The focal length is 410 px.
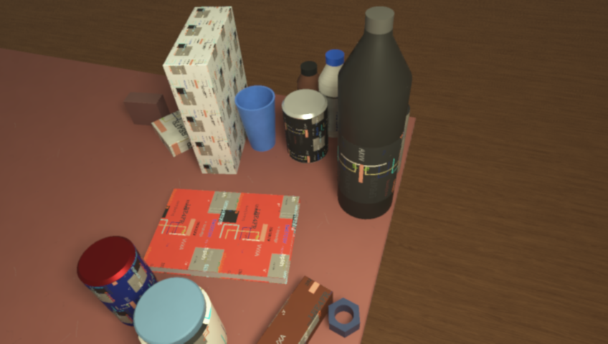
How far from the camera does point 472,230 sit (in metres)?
1.400

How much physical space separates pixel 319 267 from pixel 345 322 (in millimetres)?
85

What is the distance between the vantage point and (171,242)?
60.5 cm

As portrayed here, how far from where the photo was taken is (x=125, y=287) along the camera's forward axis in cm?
47.3

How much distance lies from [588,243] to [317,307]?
123.9 centimetres

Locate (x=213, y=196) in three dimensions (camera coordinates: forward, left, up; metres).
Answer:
(0.660, 0.146, -0.039)

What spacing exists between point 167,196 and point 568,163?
1.531 m

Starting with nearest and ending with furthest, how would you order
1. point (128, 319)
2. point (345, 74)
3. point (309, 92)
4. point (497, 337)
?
1. point (345, 74)
2. point (128, 319)
3. point (309, 92)
4. point (497, 337)

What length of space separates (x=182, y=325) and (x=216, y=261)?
16.1cm

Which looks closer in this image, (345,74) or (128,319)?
(345,74)

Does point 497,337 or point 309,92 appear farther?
point 497,337

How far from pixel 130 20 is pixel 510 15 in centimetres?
227.7

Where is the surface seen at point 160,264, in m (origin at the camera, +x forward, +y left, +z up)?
(0.581, 0.204, -0.131)

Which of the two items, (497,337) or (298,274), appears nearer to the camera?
(298,274)

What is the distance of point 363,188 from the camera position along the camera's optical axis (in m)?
0.578

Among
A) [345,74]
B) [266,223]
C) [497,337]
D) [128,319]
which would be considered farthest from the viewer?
[497,337]

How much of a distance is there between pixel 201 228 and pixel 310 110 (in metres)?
0.247

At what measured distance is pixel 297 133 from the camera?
26.17 inches

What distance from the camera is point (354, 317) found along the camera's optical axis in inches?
20.09

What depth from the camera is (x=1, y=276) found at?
60.3cm

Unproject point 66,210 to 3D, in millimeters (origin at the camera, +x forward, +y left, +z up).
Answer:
(681, 394, -64)

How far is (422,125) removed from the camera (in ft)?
5.786

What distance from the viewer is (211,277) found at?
1.909 feet
